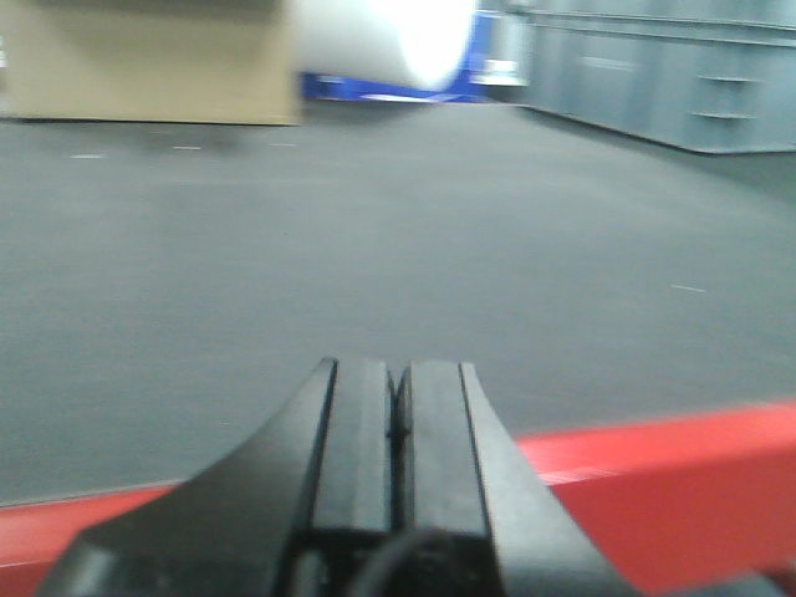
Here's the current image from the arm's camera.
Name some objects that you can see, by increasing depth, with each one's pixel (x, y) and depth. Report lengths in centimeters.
- cardboard box: [220, 61], 100.9 cm
- gray plastic crate: [719, 76], 109.7 cm

